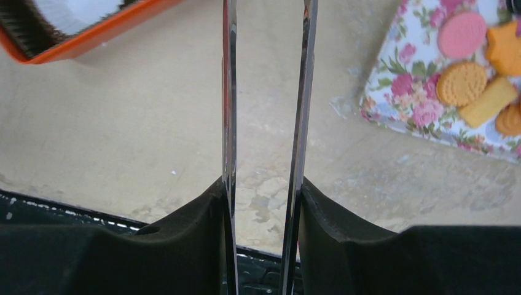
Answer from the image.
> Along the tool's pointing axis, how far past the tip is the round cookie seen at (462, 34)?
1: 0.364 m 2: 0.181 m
2
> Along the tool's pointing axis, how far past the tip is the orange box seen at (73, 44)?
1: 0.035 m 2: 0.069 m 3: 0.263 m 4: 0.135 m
4
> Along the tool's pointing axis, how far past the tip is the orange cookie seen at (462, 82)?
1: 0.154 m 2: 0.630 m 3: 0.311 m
1
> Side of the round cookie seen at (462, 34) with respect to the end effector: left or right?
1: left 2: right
2
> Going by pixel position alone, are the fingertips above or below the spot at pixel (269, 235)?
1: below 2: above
2
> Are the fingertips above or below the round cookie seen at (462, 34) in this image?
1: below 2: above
1
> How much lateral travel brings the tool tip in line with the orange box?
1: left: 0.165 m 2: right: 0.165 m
1
